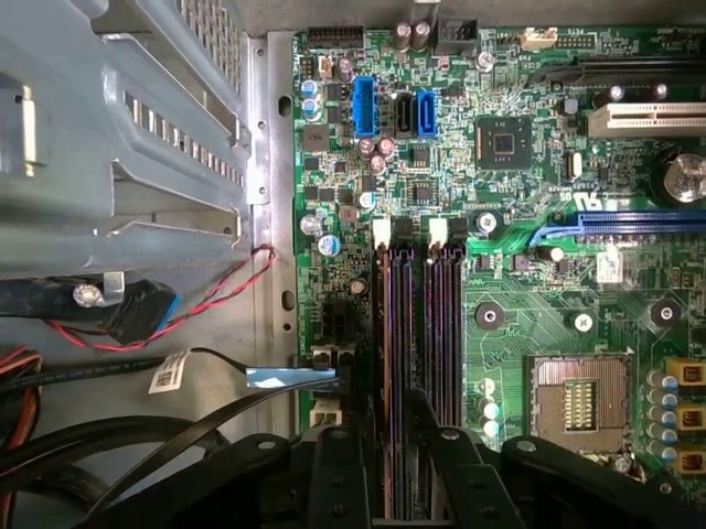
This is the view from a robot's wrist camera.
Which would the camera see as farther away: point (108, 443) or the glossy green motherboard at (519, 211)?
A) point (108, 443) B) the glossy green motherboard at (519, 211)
B
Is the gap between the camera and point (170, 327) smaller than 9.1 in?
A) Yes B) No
A
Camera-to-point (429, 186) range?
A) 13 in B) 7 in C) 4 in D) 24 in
B
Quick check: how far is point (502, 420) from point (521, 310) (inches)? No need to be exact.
2 in
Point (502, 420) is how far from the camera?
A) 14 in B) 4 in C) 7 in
C
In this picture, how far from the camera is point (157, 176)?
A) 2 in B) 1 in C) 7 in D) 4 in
D
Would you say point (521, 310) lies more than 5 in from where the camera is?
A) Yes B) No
A
